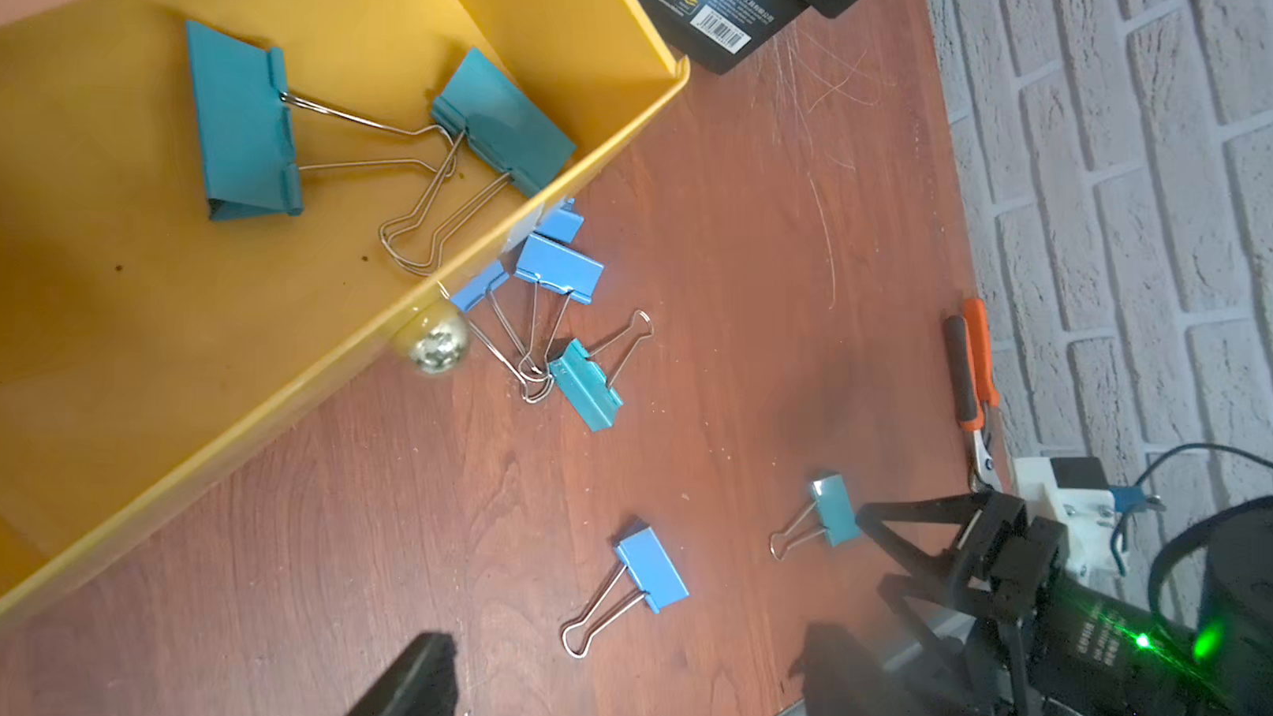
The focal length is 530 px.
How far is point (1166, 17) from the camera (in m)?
0.488
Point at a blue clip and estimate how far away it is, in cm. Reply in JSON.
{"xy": [238, 72], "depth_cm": 16.6}
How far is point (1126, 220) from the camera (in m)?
0.527
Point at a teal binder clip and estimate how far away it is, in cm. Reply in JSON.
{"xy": [827, 490], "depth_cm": 43.2}
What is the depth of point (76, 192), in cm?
15.3
